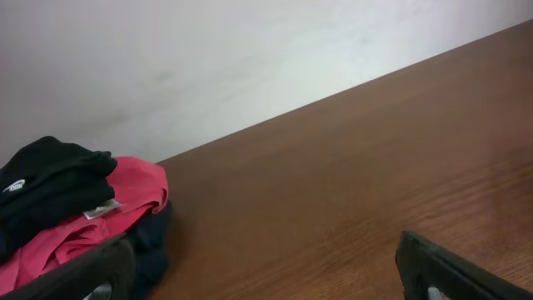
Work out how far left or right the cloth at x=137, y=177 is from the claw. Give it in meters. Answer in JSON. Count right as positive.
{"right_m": -0.168}
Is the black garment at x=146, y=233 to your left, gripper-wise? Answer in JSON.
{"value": true}
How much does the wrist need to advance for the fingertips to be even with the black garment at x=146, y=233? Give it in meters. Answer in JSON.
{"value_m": 0.162}
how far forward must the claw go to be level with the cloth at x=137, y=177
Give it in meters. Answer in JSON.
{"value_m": 0.226}
